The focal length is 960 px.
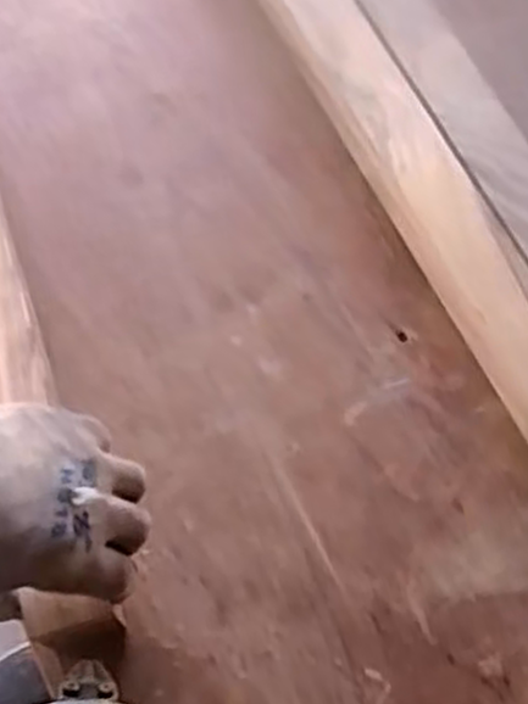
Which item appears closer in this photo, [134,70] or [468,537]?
[468,537]

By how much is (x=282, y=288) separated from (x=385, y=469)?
5.38 inches

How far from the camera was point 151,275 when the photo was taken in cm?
63.2

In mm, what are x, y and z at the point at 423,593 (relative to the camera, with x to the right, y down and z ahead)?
(93, 141, 544)

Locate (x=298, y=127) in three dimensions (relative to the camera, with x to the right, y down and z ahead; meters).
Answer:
(0.024, -0.153, 0.676)

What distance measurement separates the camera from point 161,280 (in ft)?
2.070

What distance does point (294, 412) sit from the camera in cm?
58.9

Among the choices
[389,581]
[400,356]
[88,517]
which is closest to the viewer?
[88,517]

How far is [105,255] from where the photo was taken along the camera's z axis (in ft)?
2.103

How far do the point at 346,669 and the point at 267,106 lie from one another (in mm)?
384

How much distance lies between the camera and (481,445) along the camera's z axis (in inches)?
22.91

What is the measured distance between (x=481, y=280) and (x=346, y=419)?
118 millimetres

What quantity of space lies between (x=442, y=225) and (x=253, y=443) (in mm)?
182

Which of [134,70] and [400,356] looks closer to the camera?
[400,356]

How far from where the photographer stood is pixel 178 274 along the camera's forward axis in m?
0.633

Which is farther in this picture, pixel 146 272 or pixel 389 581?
pixel 146 272

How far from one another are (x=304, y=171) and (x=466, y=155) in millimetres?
113

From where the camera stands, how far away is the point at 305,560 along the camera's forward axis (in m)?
0.548

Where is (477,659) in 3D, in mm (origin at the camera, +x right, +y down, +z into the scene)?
(121, 175, 526)

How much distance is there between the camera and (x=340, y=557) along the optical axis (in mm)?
548

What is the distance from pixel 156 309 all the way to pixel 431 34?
0.850 feet

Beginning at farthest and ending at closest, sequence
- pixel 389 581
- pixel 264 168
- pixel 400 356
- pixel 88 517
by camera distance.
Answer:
pixel 264 168
pixel 400 356
pixel 389 581
pixel 88 517

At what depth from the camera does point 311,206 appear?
0.654m
